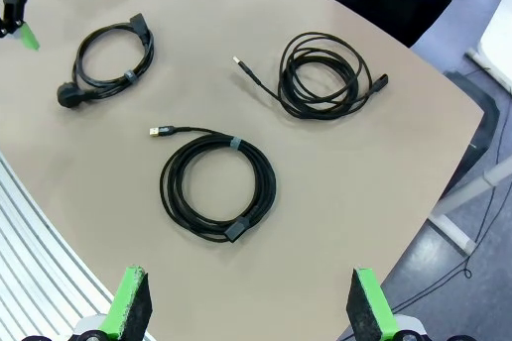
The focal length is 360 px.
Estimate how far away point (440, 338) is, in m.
1.17
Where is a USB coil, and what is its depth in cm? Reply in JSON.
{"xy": [218, 185], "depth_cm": 47.6}
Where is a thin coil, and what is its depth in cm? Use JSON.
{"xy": [321, 73], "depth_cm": 52.7}
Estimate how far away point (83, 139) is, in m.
0.51
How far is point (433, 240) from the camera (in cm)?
130.3
